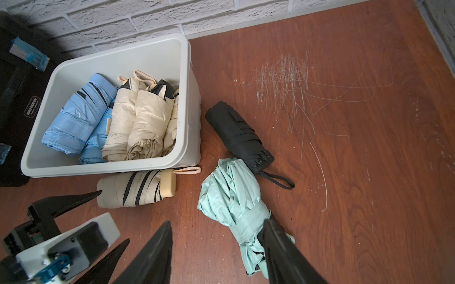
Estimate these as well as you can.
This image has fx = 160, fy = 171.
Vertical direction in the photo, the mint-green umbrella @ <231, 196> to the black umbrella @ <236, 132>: up.
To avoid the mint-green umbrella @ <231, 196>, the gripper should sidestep left.
